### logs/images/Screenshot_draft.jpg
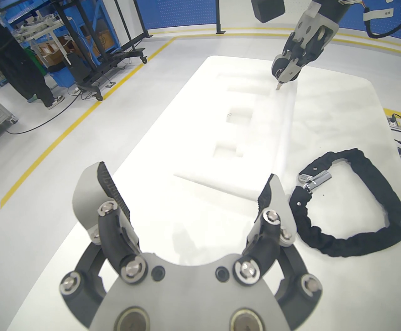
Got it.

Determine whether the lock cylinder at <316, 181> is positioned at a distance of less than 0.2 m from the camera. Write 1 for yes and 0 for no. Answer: 0
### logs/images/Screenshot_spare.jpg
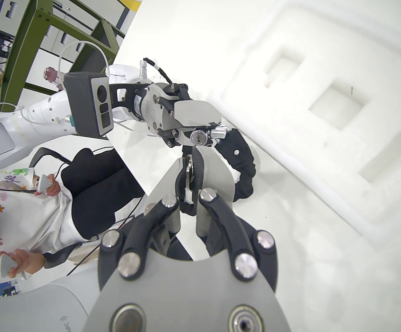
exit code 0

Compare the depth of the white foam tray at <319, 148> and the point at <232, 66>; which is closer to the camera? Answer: The white foam tray at <319, 148>
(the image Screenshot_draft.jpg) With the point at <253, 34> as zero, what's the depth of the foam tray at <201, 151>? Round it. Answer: -1.95 m
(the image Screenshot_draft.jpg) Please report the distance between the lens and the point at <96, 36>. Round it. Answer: 1.76 m
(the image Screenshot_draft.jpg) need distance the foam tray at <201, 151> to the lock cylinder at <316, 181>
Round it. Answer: 0.21 m
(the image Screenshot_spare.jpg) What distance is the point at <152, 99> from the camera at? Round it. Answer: 0.21 m
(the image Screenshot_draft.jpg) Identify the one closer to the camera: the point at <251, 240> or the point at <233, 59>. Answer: The point at <251, 240>
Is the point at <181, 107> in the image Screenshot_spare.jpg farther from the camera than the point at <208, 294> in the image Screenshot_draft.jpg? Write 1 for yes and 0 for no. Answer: 1
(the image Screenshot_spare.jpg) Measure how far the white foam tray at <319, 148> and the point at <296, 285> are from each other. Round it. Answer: 0.22 m
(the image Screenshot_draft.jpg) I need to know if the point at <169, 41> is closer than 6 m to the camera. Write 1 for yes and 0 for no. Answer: 1
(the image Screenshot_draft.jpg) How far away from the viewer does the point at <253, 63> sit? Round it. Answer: 0.55 m
